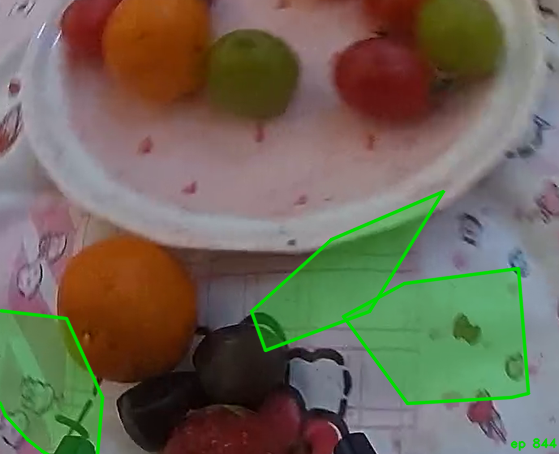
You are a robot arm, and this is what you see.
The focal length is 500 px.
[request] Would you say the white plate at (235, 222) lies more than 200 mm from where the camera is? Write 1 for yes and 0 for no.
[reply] 0
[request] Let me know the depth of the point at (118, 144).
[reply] Relative to the camera, the point at (118, 144) sits at a depth of 181 mm.
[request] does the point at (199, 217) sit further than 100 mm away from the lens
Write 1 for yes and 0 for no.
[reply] 1
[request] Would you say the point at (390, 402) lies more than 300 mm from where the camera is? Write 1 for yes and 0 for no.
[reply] 0
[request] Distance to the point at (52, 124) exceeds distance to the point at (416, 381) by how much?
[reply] Behind the point at (416, 381), at a greater camera distance, sits the point at (52, 124), by 38 mm.
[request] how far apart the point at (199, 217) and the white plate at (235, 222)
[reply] The distance of the point at (199, 217) from the white plate at (235, 222) is about 13 mm.
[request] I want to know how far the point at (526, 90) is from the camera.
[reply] Measured from the camera, the point at (526, 90) is 143 mm away.
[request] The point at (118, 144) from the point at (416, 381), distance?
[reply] The segment joining the point at (118, 144) and the point at (416, 381) has a length of 133 mm.
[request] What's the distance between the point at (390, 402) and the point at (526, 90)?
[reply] The distance of the point at (390, 402) from the point at (526, 90) is about 106 mm.
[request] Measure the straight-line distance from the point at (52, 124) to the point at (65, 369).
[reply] From the point at (52, 124) to the point at (65, 369) it is 91 mm.
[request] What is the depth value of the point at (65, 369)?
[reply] The estimated depth of the point at (65, 369) from the camera is 154 mm.
